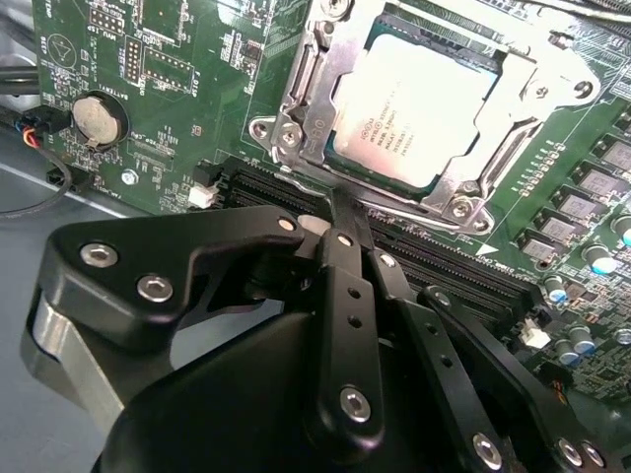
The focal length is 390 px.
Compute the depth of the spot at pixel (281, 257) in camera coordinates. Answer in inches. 4.4 inches
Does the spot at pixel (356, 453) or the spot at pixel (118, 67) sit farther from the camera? the spot at pixel (118, 67)
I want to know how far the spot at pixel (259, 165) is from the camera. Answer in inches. 6.4 inches
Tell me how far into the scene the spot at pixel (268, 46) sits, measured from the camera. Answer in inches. 5.3 inches
